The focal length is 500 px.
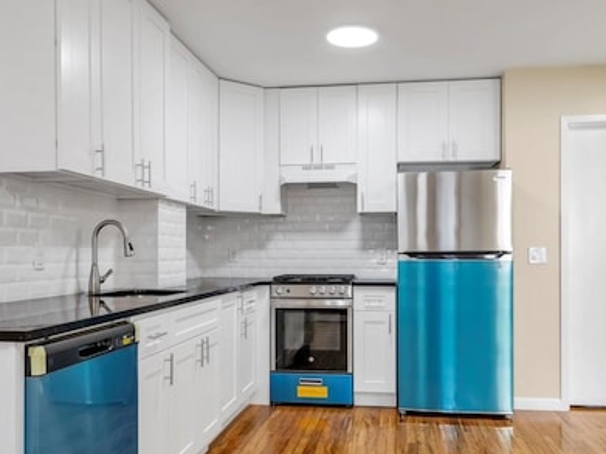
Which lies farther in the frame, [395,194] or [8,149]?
[395,194]

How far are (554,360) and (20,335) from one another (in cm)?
339

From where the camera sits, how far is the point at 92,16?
225cm

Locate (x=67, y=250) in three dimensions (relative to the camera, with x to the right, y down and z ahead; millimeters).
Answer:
(-1204, 124, 2608)

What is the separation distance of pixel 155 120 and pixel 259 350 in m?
1.81

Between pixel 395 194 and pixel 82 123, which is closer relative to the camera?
pixel 82 123

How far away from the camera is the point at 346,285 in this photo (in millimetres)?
3668

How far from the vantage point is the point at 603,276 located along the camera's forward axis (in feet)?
11.7

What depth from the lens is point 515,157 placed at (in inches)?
143

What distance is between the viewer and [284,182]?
410 centimetres

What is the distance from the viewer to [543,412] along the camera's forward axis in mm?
3456

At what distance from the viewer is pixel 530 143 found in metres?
3.62

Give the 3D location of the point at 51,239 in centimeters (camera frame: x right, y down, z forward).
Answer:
(-122, 7, 249)

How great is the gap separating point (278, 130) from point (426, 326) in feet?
6.31

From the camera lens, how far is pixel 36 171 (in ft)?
6.79

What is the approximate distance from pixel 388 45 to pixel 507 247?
5.07ft

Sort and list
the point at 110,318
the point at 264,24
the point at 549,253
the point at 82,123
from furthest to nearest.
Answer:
the point at 549,253, the point at 264,24, the point at 82,123, the point at 110,318

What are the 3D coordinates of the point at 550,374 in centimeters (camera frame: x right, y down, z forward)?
(177, 105, 351)

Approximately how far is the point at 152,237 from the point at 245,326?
0.92m

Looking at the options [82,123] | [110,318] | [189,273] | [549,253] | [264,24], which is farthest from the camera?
[189,273]

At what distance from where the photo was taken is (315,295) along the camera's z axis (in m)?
3.72

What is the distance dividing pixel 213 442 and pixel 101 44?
7.33ft

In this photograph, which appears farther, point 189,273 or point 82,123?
point 189,273
